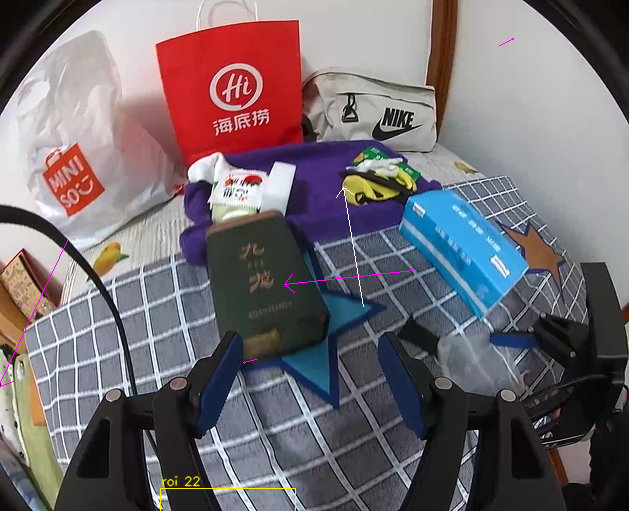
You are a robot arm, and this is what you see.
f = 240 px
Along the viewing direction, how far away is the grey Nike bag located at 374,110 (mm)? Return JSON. {"value_mm": 385}
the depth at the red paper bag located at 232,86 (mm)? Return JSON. {"value_mm": 281}
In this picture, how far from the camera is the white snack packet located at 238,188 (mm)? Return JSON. {"value_mm": 269}
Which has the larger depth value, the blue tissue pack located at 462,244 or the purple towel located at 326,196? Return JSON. {"value": "purple towel"}
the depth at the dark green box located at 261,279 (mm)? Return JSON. {"value_mm": 177}
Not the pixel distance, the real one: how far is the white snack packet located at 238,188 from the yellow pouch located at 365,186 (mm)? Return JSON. {"value_mm": 161}
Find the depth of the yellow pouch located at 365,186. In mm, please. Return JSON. {"value_mm": 294}
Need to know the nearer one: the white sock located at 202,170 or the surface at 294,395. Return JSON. {"value": "surface at 294,395"}
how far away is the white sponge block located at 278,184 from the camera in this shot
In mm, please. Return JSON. {"value_mm": 265}
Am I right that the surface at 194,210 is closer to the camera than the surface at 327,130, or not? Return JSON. {"value": true}
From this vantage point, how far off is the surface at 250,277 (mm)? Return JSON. {"value_mm": 178}
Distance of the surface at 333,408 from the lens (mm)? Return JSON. {"value_mm": 173}
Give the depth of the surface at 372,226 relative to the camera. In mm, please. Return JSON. {"value_mm": 291}
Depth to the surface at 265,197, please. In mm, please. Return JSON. {"value_mm": 253}
